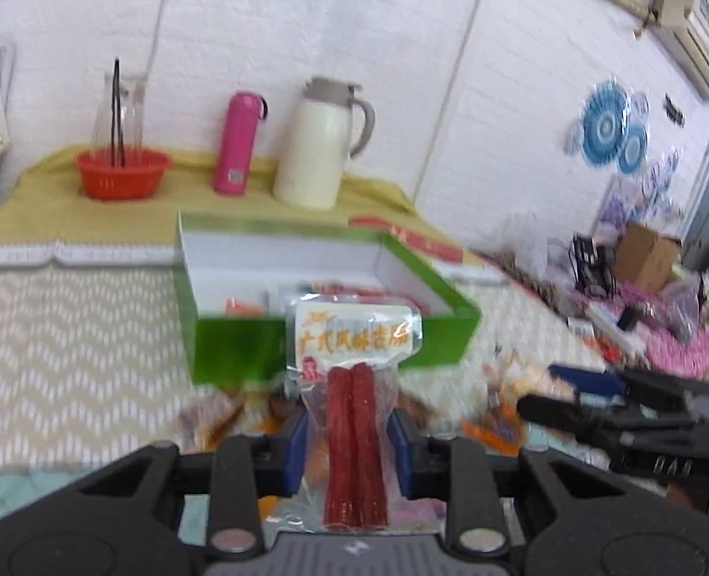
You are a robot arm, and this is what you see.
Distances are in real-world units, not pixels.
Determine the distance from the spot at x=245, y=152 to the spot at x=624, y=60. 130.1 cm
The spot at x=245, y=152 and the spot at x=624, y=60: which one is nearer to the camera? the spot at x=245, y=152
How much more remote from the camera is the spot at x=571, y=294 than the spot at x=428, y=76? 13.5 cm
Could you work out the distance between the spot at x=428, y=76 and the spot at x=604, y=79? 70.9 cm
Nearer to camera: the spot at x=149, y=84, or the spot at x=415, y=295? the spot at x=415, y=295
